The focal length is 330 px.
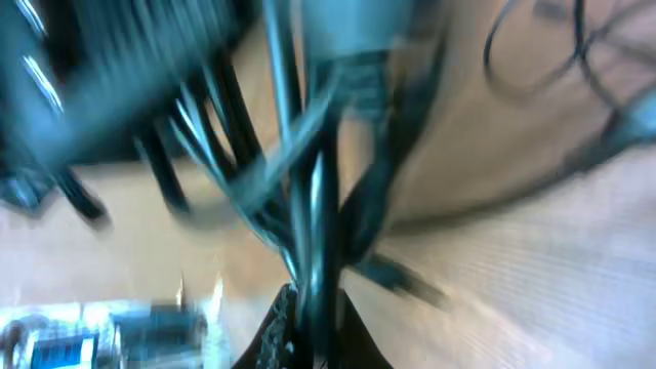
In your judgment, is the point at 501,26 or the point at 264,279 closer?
the point at 501,26

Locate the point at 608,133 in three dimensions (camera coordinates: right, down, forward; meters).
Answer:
(0.238, -0.041, 0.277)

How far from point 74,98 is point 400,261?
16.12 inches

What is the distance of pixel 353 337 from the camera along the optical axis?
6.5 centimetres

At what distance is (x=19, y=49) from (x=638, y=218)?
36.9cm

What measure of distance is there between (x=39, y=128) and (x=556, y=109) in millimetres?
373

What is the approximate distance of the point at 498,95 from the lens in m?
0.36

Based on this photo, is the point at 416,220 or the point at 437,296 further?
the point at 416,220

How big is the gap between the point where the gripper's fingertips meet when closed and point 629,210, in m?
0.29

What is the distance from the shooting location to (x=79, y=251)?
76.5 cm

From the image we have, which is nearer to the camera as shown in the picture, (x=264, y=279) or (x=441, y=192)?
(x=441, y=192)

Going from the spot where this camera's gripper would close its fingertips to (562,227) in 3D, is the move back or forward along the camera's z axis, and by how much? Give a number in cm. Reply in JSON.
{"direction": "forward", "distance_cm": 20.1}

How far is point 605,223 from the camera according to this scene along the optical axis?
0.891ft

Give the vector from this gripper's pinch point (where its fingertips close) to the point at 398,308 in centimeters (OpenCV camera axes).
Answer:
(9.5, 12.8, 33.6)

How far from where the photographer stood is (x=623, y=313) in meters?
0.26

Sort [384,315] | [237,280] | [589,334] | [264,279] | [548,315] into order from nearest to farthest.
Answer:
1. [589,334]
2. [548,315]
3. [384,315]
4. [264,279]
5. [237,280]

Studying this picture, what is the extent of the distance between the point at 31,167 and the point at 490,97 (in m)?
0.39

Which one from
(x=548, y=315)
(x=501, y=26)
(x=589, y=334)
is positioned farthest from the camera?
(x=501, y=26)

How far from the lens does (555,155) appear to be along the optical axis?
0.31 metres

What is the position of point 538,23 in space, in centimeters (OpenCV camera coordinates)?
(21.5, -16.1, 33.2)

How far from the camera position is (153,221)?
2.762 feet

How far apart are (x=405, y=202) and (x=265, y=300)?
1.405 feet

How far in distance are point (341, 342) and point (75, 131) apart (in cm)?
8.2

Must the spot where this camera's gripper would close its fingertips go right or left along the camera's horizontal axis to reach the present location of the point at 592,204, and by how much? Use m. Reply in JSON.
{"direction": "right", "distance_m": 0.227}

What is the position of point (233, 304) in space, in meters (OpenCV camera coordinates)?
(-0.238, 0.316, 0.857)

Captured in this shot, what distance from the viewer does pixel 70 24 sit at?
84 mm

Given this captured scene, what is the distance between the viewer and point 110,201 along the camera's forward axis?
0.78 meters
